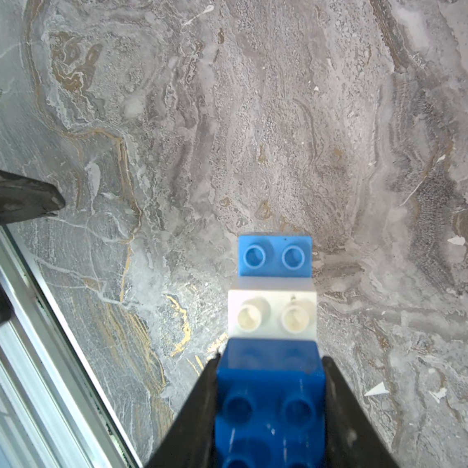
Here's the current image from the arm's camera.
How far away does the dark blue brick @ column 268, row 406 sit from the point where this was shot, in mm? 79
